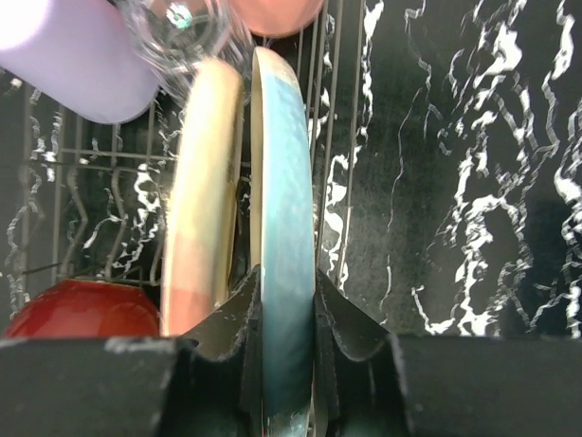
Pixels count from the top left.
Looking at the point at column 410, row 255 and the upright blue-and-cream plate seen at column 282, row 183, what sits nearer the lens is the upright blue-and-cream plate seen at column 282, row 183.
The point at column 530, row 325 is at a depth of 34.8 centimeters.
The photo places the point at column 485, row 73 at a depth of 33.4 centimeters.
Of the two, the point at column 160, row 129 and the point at column 266, row 321, the farther is the point at column 160, row 129.
